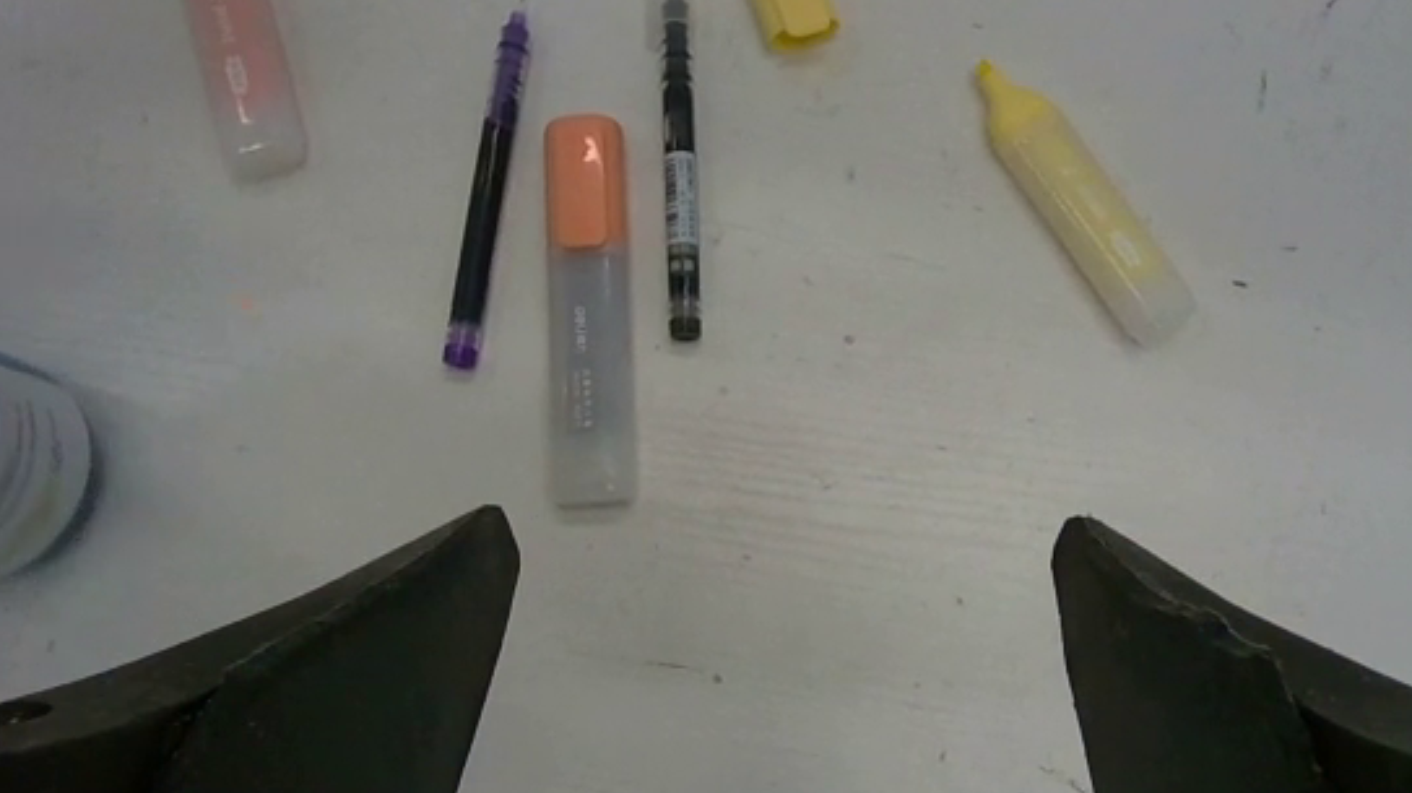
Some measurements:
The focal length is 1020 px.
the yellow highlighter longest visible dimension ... 10.5 cm
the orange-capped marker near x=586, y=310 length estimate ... 11.7 cm
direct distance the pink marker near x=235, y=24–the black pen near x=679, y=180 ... 14.4 cm
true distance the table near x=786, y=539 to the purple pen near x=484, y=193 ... 13.8 cm
